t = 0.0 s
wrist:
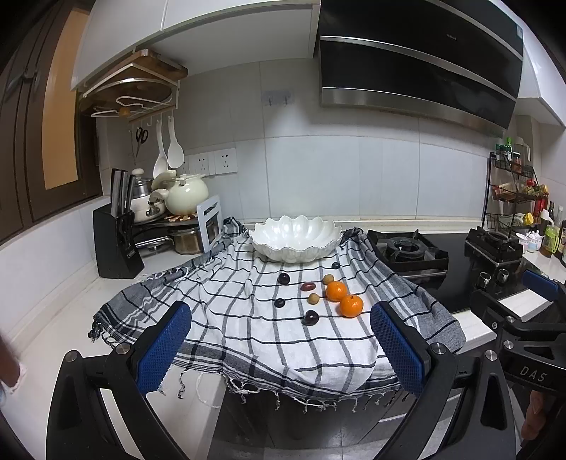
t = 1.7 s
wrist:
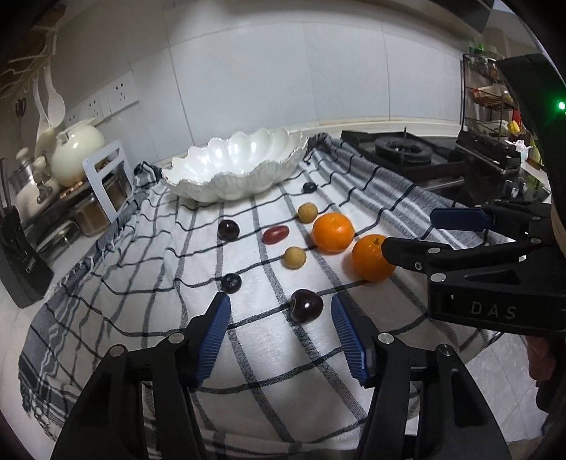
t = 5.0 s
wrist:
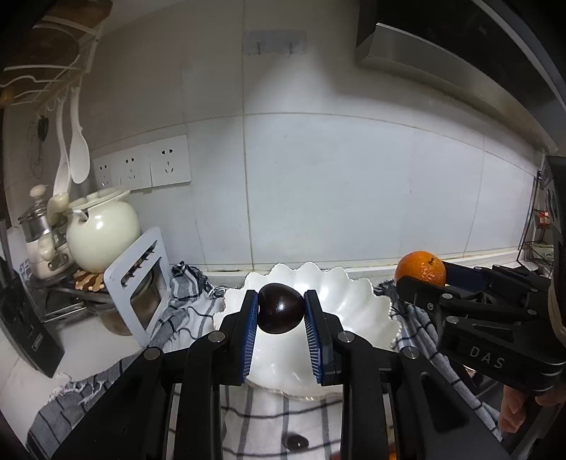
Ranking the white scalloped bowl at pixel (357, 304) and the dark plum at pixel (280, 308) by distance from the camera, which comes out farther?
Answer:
white scalloped bowl
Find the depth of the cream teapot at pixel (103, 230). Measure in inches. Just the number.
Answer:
10.4
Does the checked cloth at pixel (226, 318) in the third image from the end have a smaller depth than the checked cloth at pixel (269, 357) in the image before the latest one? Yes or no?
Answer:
no
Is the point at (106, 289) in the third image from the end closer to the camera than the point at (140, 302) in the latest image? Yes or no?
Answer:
no
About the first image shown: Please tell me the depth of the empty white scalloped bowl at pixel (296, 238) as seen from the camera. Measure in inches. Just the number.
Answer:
29.3
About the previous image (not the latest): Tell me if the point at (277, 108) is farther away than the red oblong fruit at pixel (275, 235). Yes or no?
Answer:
yes
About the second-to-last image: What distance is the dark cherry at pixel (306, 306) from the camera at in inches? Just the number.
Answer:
6.6
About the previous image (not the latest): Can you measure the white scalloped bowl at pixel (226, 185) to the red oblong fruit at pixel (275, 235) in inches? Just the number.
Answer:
4.1
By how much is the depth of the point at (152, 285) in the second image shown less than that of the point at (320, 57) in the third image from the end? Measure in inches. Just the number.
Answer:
8.5
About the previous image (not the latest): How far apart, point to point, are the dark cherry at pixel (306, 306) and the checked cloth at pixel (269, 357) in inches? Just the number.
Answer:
2.0
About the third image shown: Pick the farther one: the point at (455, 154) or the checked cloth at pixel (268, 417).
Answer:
point at (455, 154)
